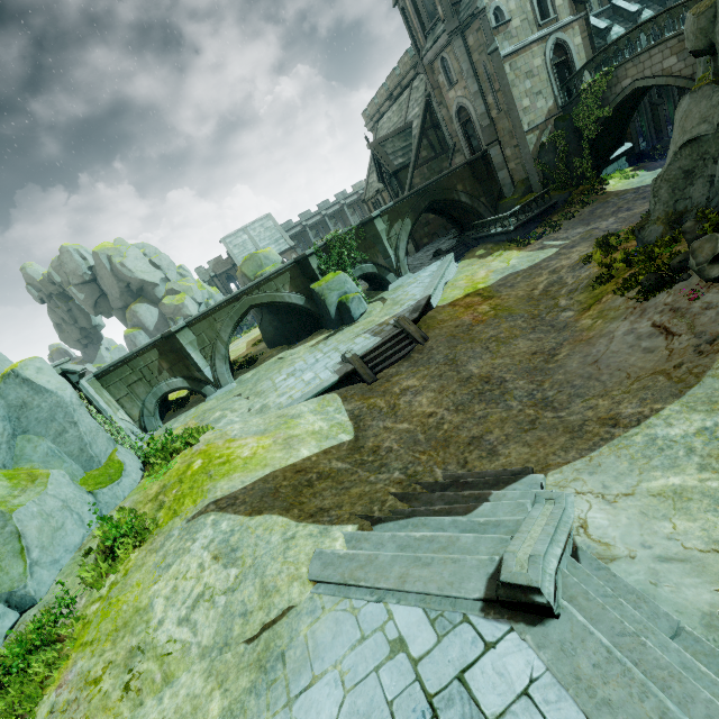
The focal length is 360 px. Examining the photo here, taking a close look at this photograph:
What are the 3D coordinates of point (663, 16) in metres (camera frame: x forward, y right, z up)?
(18.03, 15.24, 17.21)

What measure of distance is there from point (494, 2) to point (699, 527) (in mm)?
29674

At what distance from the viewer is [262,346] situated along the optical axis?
3034cm

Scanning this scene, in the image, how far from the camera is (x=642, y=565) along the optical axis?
495 centimetres

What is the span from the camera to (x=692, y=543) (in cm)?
493

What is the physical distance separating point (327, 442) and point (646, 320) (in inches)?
379

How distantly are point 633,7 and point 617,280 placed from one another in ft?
95.6

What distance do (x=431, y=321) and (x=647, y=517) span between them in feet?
40.4

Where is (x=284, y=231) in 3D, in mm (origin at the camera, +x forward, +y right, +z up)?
(54438, -11313, 19308)

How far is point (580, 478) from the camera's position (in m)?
6.77

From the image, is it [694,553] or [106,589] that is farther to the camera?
[106,589]

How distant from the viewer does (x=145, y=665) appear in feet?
21.6

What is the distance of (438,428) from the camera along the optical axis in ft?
34.4

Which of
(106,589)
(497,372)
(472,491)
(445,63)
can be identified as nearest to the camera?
(472,491)

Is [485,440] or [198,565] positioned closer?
[198,565]

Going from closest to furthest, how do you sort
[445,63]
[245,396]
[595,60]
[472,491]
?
[472,491]
[245,396]
[595,60]
[445,63]

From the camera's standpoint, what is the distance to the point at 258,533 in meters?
8.05

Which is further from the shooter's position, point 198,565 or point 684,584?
point 198,565

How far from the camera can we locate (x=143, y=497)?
11.3 m

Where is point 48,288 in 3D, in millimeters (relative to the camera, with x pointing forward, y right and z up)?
(54656, -47226, 10846)

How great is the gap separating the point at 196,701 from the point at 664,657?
21.4 ft

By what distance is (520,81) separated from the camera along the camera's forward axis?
915 inches

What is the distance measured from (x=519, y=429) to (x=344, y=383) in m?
8.02
